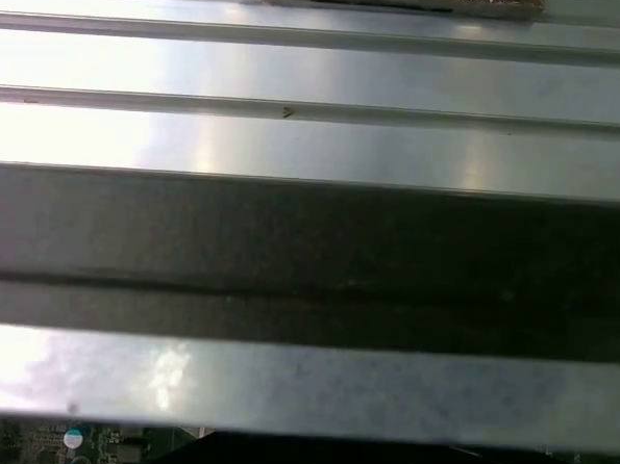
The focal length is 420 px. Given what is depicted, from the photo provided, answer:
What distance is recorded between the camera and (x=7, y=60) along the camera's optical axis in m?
0.213

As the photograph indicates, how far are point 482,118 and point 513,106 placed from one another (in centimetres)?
1.8

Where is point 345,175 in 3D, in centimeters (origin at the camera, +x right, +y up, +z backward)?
(1.8, 2.9, -20.9)

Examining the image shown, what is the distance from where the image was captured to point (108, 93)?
21.2 cm

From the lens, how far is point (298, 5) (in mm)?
215

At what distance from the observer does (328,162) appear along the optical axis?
210mm

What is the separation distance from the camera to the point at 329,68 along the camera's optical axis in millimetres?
213

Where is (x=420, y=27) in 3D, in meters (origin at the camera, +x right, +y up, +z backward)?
(0.058, 0.107, -0.213)

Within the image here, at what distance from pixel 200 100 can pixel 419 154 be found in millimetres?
115

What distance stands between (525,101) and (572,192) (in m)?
0.052

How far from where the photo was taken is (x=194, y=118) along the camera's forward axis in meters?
0.212

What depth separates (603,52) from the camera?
0.211 metres

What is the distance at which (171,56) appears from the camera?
8.40 inches

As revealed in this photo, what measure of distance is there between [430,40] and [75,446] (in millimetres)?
248

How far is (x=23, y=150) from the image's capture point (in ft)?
0.685

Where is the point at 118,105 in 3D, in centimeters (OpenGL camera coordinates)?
(-9.9, 6.5, -21.2)

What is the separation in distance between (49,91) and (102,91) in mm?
28

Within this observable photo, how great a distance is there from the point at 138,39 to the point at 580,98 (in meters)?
0.232
